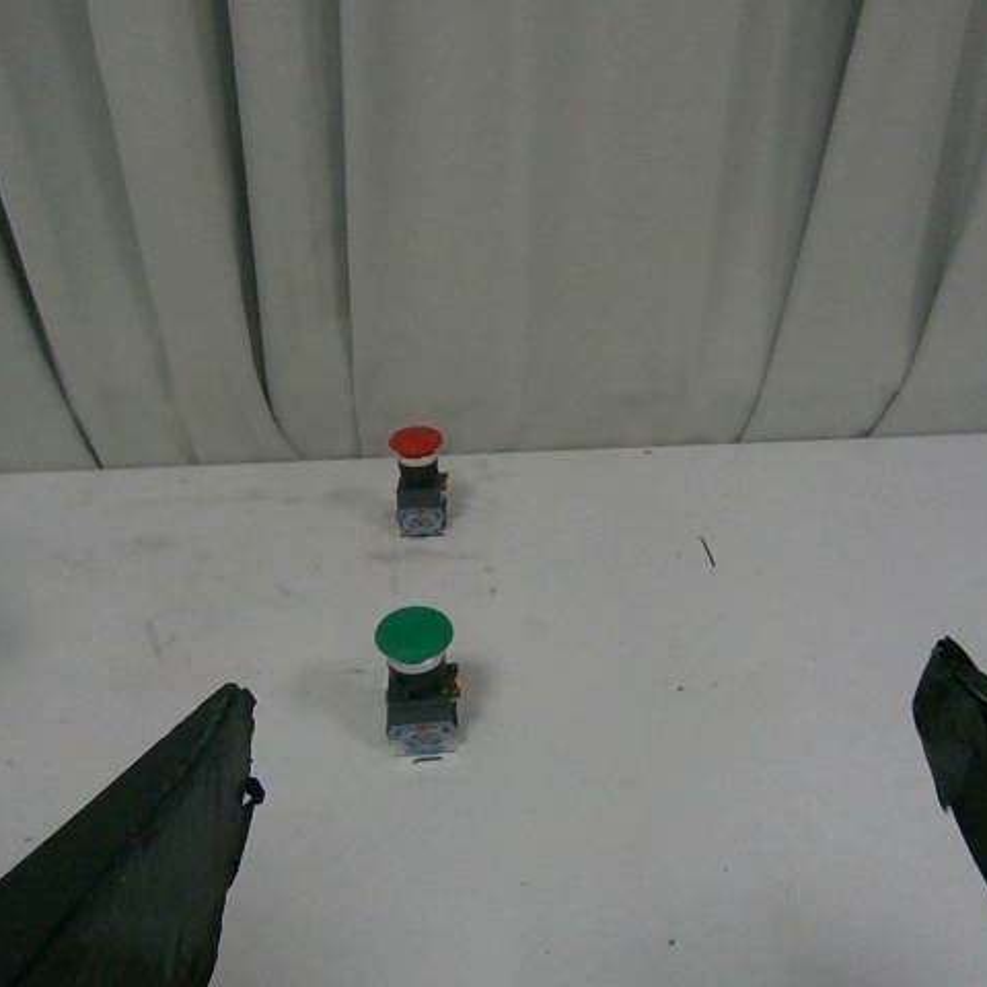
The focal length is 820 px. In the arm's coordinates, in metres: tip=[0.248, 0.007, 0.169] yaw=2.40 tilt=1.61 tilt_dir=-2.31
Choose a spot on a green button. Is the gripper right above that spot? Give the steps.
Green button: pixel (412, 636)
Going straight down, the gripper lands: below the picture
Offset right in the picture ≈ -0.051 m
Offset up in the picture ≈ 0.241 m
Picture right, in the arm's axes = (cos(yaw), sin(yaw)) = (cos(2.40), sin(2.40)) = (-0.737, 0.675)
Picture up, in the arm's axes = (-sin(yaw), cos(yaw)) = (-0.675, -0.737)
Move = offset right · picture right + offset up · picture up = -0.051 · (-0.737, 0.675) + 0.241 · (-0.675, -0.737) = (-0.125, -0.212) m
Goal = tip + move = (0.248, 0.007) + (-0.125, -0.212) = (0.123, -0.205) m
Length of the move = √((-0.125)² + (-0.212)²) = 0.246 m
Lined up (within 0.02 m)? 0.246 ≥ 0.02, so no
